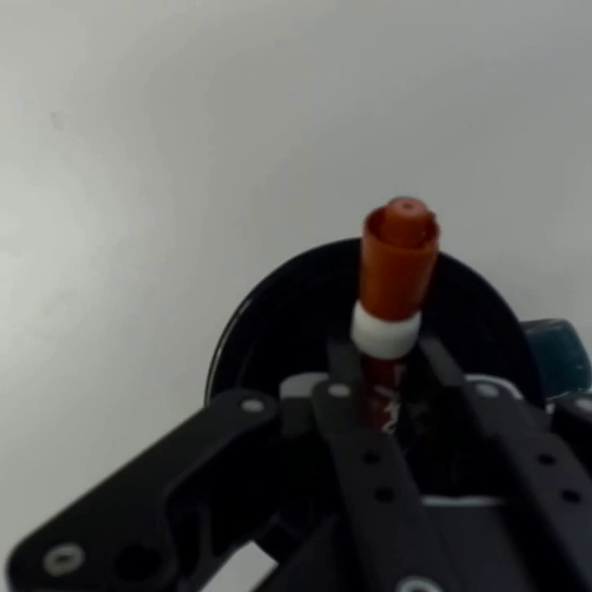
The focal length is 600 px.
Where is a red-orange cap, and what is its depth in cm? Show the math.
Location: (402, 231)
Endpoints: (394, 321), (403, 197)
Apparent size = sqrt((403 - 394)^2 + (321 - 197)^2) = 124 px
Actual size: about 3.0 cm
Distance = focal length * actual size / apparent size = 600 * 3.0 / 124 = 14.5 cm
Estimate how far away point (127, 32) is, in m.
0.278
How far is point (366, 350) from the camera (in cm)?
15.3
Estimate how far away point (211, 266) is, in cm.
27.4
